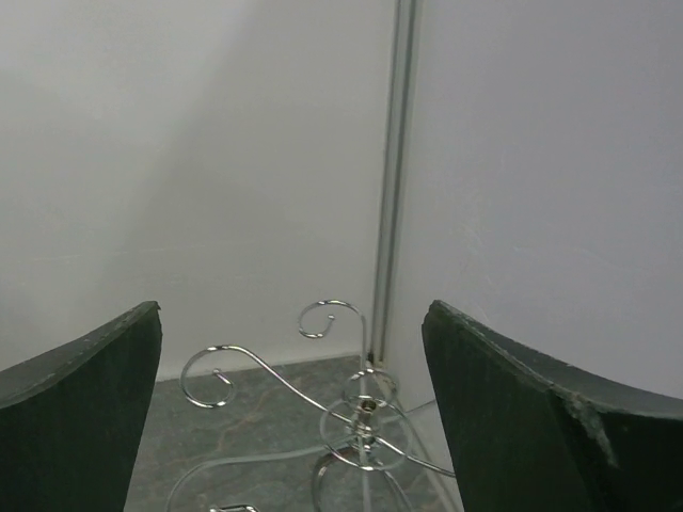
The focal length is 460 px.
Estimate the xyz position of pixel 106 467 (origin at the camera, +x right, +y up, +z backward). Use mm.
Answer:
(-54, -49, -100)

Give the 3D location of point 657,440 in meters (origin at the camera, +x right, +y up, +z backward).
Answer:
(0.036, -0.021, -0.057)

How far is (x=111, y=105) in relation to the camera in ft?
2.006

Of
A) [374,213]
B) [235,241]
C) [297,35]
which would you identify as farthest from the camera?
[374,213]

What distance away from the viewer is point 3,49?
0.549m

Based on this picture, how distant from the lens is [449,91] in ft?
1.927

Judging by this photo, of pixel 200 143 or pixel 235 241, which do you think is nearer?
pixel 200 143

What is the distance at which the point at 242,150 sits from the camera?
0.688m

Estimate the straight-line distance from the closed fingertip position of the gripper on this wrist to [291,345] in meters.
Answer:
0.722

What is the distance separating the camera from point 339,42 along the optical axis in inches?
26.21

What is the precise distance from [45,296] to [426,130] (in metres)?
0.634

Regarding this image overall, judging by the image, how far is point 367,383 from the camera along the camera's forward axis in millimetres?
800

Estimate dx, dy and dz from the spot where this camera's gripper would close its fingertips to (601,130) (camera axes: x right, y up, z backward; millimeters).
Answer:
(217, 115, -229)

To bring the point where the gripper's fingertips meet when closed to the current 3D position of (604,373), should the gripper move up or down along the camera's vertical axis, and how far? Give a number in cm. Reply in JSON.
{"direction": "down", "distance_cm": 7.9}

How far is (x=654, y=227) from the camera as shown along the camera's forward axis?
1.122 feet

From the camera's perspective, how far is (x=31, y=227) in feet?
2.106

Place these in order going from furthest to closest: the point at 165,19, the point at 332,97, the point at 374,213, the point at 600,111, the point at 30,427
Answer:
the point at 374,213 → the point at 332,97 → the point at 165,19 → the point at 600,111 → the point at 30,427

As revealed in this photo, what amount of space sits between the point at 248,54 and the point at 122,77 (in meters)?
0.176

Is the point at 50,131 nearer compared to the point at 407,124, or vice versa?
the point at 50,131

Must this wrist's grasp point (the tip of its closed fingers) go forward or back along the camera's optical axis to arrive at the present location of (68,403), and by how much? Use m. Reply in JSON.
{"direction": "back", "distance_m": 0.065}

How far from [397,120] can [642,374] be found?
18.86 inches

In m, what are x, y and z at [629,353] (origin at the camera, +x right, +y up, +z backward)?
(0.218, -0.075, -0.372)

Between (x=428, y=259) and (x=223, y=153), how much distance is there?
1.127 ft

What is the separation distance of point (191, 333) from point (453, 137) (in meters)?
0.527

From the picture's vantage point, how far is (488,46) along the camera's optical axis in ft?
1.659

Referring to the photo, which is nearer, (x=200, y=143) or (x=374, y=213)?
(x=200, y=143)

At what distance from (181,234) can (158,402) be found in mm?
279
